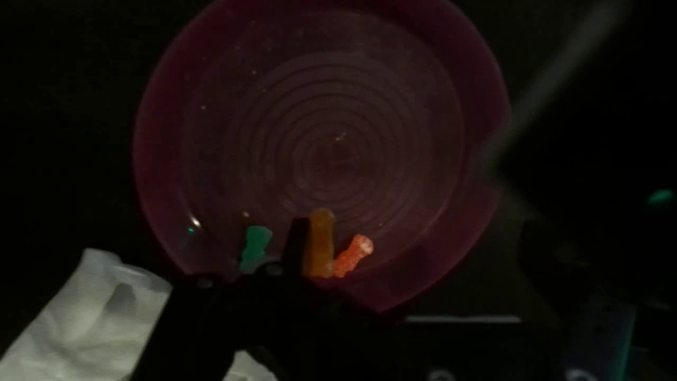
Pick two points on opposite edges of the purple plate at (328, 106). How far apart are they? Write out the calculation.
Physical size ≈ 16.9 cm
Opposite edges: (138, 112), (468, 164)
Apparent size = √((468 - 138)² + (164 - 112)²) = 334 px
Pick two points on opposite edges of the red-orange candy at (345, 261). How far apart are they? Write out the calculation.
Physical size ≈ 3.3 cm
Opposite edges: (331, 276), (369, 238)
Apparent size = √((369 - 331)² + (276 - 238)²) = 54 px
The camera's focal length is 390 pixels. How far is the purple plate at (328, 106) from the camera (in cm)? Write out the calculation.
Distance from the camera = focal length × physical size / apparent size = 390 × 16.9 / 334 = 19.7 cm
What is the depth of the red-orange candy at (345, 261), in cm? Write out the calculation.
Distance from the camera = focal length × physical size / apparent size = 390 × 3.3 / 54 = 23.8 cm
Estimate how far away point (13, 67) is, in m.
0.170
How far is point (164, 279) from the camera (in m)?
0.216
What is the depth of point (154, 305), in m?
0.215
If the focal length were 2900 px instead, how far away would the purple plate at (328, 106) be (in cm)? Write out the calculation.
Distance from the camera = focal length × physical size / apparent size = 2900 × 16.9 / 334 = 146.7 cm
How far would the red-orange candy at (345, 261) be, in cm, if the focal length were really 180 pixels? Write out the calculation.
Distance from the camera = focal length × physical size / apparent size = 180 × 3.3 / 54 = 11.0 cm
